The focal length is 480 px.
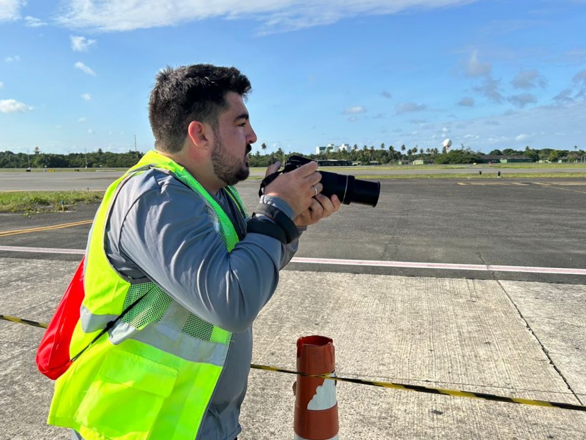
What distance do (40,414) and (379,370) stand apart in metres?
2.36

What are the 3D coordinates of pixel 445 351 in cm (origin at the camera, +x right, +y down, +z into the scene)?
(125, 108, 400)

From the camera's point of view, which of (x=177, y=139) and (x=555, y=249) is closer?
(x=177, y=139)

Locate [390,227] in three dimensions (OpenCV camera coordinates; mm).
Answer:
(2083, 166, 10489)

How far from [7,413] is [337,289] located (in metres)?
3.62

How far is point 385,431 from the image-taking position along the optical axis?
291 cm

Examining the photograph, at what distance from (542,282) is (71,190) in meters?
25.3

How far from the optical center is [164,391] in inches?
49.3

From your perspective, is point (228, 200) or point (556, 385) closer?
point (228, 200)

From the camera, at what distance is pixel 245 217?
1.88m

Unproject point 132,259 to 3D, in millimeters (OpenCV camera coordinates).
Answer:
(-415, 101, 1236)

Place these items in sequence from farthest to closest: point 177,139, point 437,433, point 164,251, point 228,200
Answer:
point 437,433, point 228,200, point 177,139, point 164,251

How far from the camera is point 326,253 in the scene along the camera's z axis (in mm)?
7832

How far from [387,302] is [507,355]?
152cm

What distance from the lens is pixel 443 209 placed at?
14.2 meters

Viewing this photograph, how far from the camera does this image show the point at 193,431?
4.24ft

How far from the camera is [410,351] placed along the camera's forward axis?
13.2 ft

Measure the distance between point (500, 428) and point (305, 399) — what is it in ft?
5.40

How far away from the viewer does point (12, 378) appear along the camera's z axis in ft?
11.5

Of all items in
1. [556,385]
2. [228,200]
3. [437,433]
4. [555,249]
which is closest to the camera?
[228,200]

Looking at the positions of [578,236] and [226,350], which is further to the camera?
[578,236]

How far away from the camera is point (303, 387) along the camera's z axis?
75.2 inches

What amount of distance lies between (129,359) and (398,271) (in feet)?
18.5
